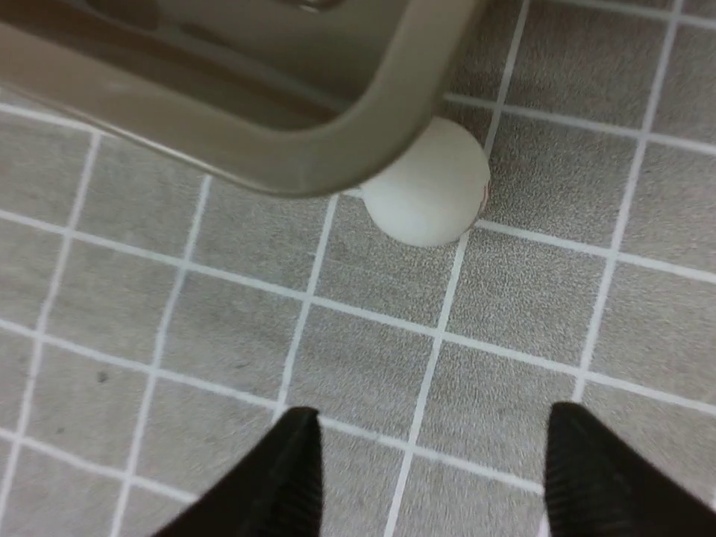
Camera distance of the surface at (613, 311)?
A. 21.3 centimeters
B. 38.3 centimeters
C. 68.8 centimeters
A
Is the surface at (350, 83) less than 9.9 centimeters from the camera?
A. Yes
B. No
B
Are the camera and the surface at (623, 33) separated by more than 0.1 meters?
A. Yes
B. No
A
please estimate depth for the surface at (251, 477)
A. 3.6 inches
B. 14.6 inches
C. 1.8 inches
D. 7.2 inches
A
